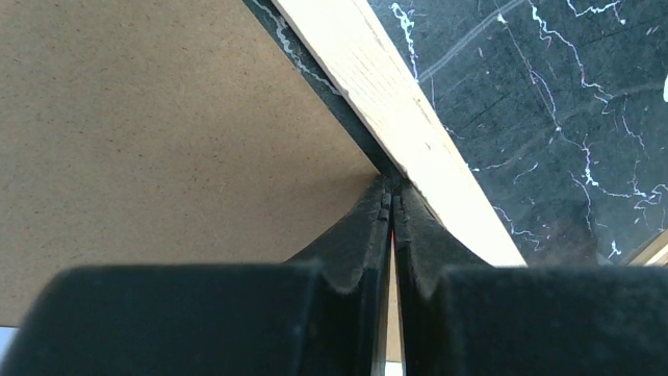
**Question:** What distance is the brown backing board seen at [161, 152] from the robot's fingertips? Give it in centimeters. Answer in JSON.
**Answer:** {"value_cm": 6.9}

